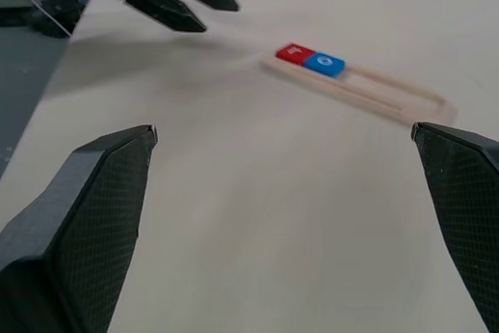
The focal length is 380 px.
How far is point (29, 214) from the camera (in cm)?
6.1
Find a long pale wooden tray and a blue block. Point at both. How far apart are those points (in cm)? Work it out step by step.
Long pale wooden tray: at (401, 100), depth ≈ 34.6 cm
Blue block: at (322, 63), depth ≈ 37.8 cm
Difference across the image ≈ 7.8 cm
Depth difference = 37.8 − 34.6 = 3.2 cm
Straight-line distance = √(difference across the image² + depth difference²) = √(7.8² + 3.2²) = 8.4 cm
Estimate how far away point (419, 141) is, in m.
0.104
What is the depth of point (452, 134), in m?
0.086
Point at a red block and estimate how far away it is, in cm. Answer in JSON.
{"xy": [296, 53], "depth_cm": 39.4}
